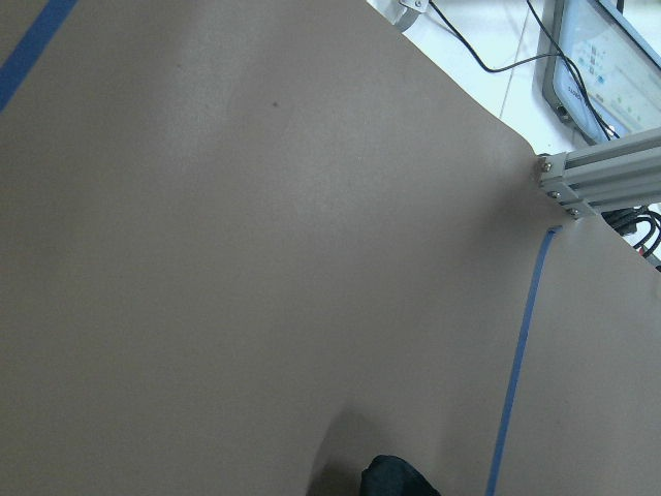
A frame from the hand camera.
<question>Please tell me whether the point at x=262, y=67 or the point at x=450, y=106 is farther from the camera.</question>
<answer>the point at x=450, y=106</answer>
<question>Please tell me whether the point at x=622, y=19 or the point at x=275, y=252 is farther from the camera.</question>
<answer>the point at x=622, y=19</answer>
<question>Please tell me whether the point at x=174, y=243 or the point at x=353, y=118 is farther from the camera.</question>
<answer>the point at x=353, y=118</answer>
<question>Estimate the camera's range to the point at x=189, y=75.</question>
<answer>27.3 centimetres</answer>
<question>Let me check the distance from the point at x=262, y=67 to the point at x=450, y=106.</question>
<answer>16.5 centimetres</answer>
